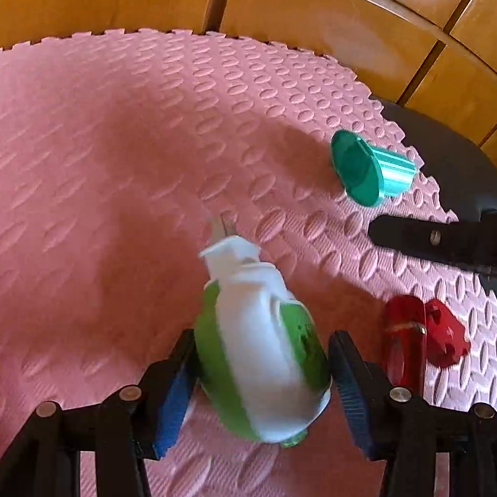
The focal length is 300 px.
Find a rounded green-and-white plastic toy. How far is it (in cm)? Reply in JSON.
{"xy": [264, 377], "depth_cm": 8.9}
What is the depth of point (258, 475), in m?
0.11
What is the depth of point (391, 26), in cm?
33.6
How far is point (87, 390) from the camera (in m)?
0.10
